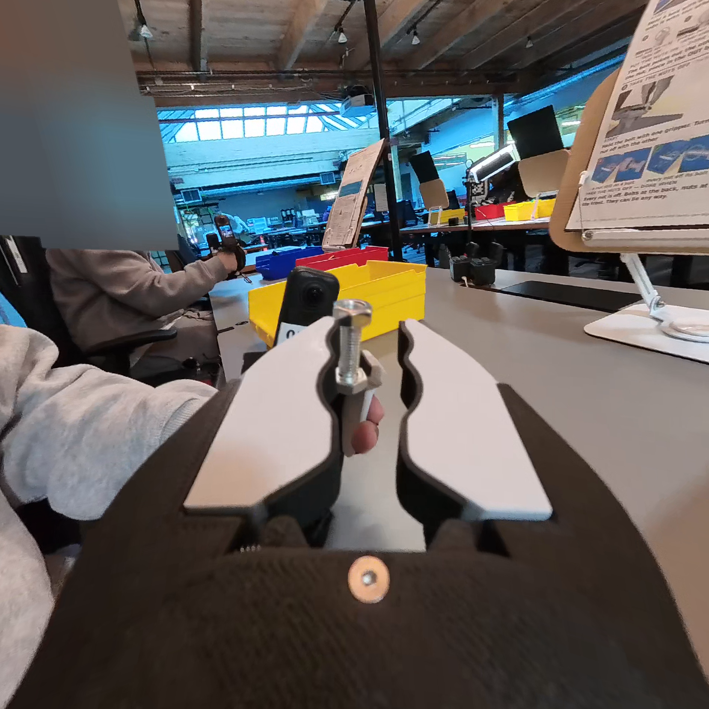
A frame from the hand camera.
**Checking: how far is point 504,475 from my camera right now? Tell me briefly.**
The distance between the lens and point 504,475 is 2.8 inches.

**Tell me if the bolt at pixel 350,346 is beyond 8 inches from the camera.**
nope

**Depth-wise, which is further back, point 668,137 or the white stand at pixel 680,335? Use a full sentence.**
Between the white stand at pixel 680,335 and point 668,137, the one that lies farther from the camera is the white stand at pixel 680,335.

